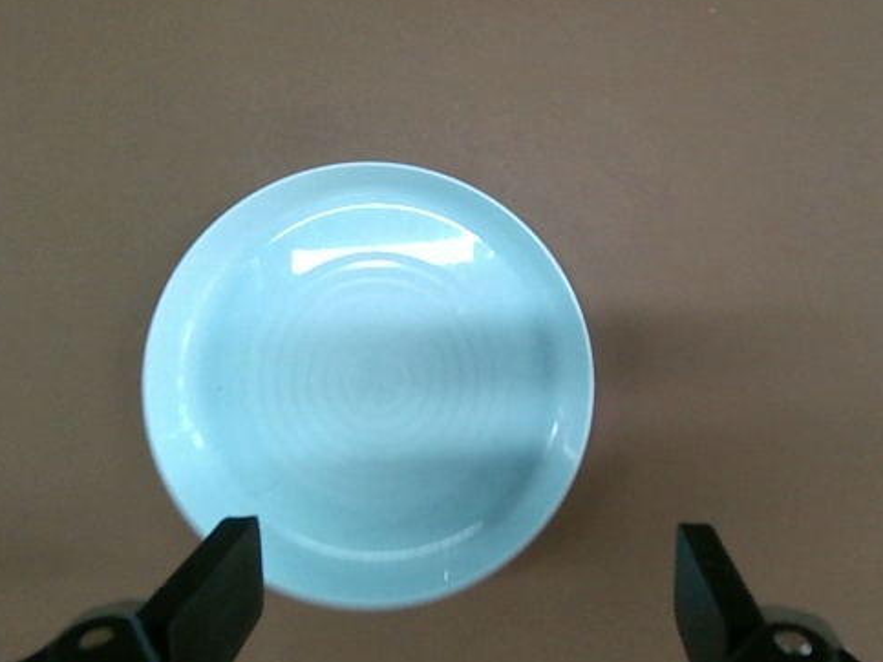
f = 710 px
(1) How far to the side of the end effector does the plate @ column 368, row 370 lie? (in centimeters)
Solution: left by 5.4
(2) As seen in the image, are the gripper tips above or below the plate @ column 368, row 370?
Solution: below
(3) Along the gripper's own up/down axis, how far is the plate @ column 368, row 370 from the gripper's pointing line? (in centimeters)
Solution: up by 0.6
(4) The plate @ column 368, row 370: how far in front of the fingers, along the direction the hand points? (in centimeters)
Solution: 14.2
